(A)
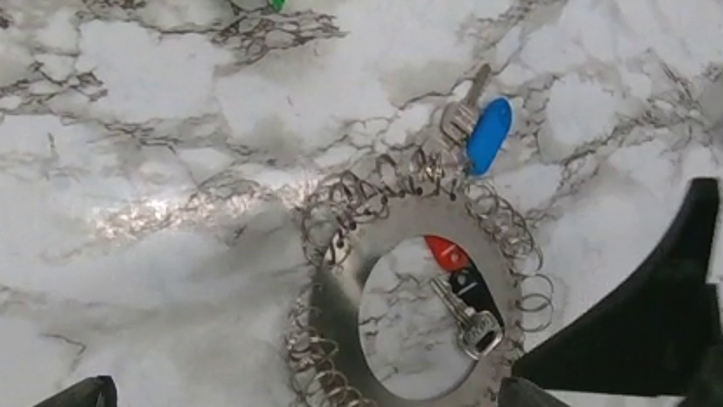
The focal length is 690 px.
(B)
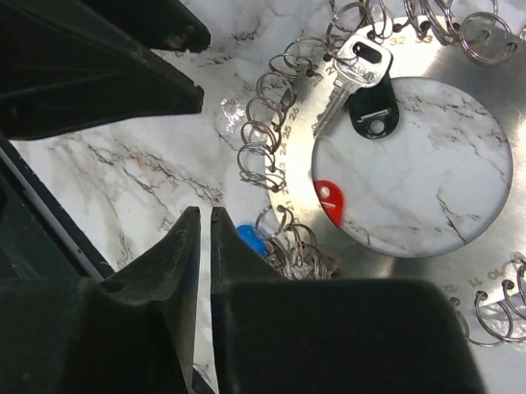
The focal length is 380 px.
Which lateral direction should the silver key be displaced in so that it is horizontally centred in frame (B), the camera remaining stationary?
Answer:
left
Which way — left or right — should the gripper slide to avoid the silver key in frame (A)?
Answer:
left
